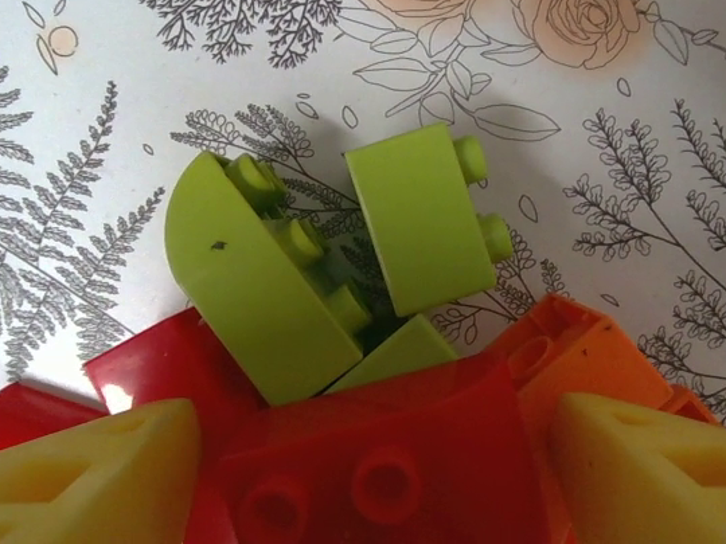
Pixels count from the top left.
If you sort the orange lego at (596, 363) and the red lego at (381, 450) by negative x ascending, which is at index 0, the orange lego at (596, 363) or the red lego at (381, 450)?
the orange lego
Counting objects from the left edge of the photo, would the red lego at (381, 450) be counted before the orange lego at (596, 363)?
yes
